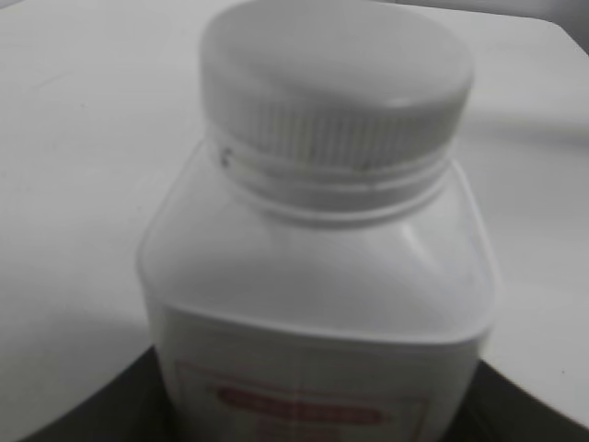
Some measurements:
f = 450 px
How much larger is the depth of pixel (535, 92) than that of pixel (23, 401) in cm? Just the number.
22.2

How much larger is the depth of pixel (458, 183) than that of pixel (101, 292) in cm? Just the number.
8.9

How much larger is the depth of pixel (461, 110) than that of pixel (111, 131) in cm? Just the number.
5.7

